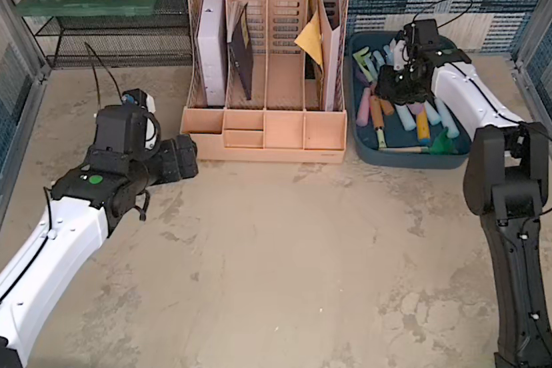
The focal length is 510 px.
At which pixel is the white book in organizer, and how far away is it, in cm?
(213, 36), 98.4 cm
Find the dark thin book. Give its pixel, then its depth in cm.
(242, 45), 114.1 cm
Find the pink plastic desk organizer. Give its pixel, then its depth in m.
(269, 44), 1.221 m
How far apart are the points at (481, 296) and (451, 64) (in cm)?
40.9
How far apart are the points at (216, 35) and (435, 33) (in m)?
0.42
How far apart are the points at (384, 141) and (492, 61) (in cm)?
41.7
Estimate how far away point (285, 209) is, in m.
0.96
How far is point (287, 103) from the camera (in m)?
1.15
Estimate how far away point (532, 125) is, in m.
0.68
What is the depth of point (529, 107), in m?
1.16
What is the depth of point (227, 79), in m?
1.08
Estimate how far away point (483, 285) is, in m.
0.89
